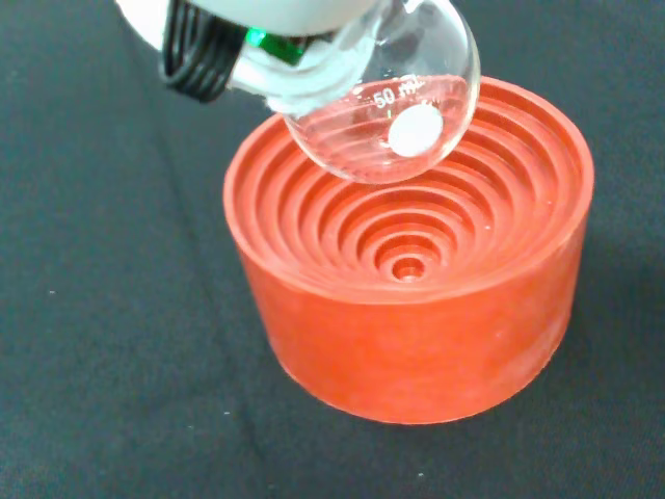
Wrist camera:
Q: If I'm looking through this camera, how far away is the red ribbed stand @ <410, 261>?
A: About 19.5 centimeters.
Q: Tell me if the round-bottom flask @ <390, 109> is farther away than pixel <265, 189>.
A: no
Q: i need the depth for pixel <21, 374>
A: Estimated at 19.9 centimeters.
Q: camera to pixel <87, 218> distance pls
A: That's 24.5 centimeters.
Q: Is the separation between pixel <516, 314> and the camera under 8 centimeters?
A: no
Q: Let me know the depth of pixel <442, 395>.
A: It's roughly 15.8 centimeters from the lens.
